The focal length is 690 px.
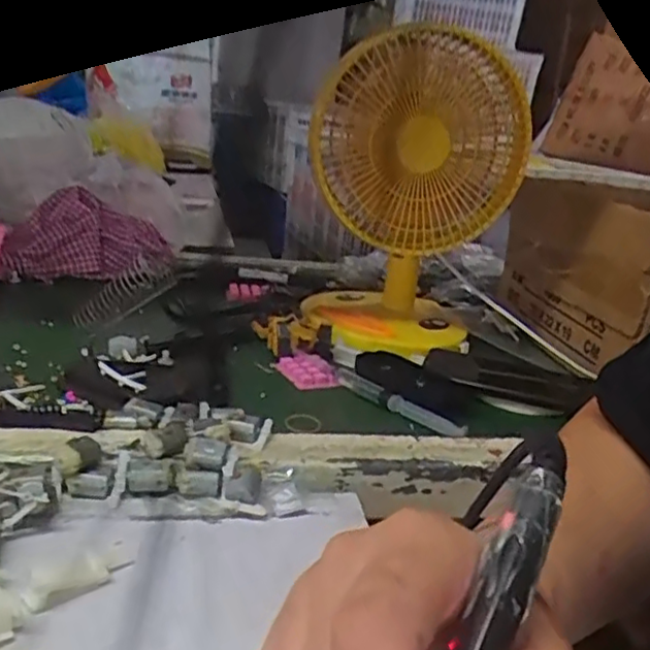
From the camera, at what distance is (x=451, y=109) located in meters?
0.687

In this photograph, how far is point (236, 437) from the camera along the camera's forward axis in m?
0.494

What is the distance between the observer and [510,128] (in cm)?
70.7

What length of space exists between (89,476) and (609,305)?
0.538 m

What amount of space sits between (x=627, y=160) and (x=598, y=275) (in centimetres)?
105.5

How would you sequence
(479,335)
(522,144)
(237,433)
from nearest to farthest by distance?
(237,433), (522,144), (479,335)

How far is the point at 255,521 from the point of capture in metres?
0.434

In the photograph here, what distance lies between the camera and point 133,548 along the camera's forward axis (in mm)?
401

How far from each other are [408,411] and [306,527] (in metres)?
0.178

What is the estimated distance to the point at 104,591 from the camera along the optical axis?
36.7 centimetres

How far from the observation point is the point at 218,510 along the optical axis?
445mm

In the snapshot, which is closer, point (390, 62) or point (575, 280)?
point (390, 62)

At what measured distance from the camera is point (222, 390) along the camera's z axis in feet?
1.929

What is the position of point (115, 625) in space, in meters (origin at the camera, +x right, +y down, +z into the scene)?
(-0.106, 0.151, 0.348)

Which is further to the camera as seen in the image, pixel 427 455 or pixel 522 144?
pixel 522 144

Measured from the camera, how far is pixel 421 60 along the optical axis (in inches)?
26.04

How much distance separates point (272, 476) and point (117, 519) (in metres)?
0.104

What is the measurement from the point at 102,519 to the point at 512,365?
1.476ft

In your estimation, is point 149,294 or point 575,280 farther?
point 575,280

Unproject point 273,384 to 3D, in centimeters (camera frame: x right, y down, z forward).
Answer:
(-4.7, 5.4, 63.1)

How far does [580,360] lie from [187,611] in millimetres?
499

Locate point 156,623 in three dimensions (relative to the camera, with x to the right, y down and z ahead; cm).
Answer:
(-8.6, 15.2, 35.2)

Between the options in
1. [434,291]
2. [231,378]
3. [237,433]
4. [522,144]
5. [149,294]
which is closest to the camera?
[237,433]
